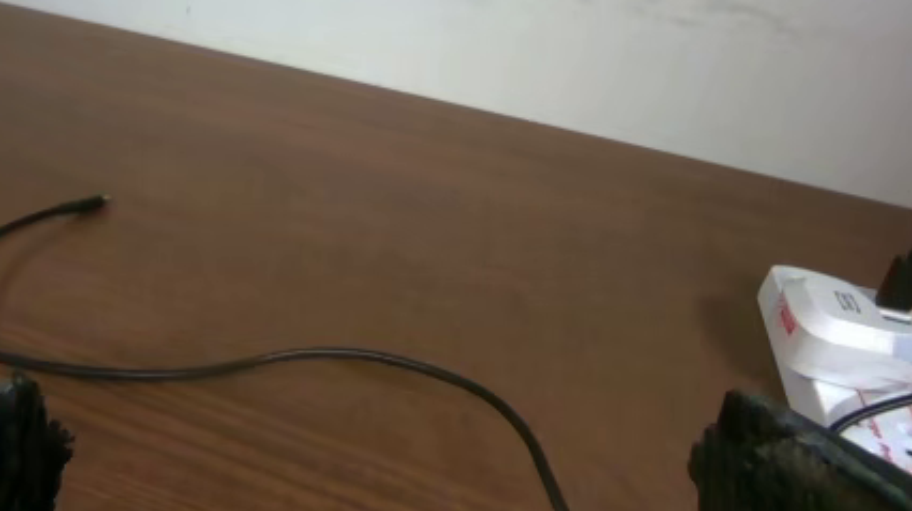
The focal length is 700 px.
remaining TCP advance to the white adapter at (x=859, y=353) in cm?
~18.5cm

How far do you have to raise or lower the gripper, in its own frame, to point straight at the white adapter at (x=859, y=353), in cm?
14.4cm down

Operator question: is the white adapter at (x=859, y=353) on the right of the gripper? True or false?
true

